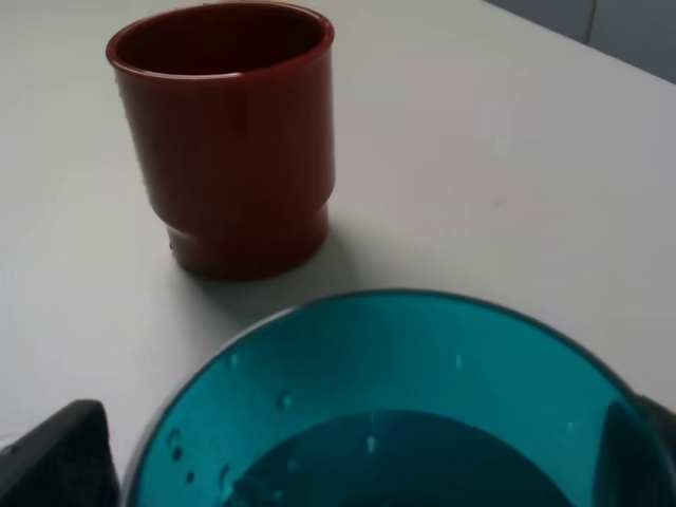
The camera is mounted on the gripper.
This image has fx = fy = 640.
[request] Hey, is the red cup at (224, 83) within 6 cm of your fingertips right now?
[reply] No
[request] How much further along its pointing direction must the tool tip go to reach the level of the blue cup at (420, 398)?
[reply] About 0.006 m
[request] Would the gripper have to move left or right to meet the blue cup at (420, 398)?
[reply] Right
